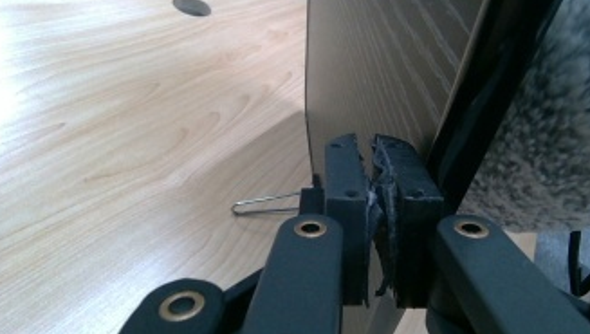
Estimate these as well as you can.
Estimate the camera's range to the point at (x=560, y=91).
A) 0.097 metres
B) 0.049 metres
A

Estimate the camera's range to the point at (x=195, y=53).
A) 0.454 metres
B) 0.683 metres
A

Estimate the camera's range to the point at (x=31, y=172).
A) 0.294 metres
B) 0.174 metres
A

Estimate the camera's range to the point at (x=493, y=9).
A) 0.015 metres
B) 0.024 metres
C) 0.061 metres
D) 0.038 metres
C

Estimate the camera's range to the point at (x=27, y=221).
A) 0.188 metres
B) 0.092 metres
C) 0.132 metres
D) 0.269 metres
D

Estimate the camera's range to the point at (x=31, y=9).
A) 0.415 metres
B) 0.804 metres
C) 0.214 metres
A

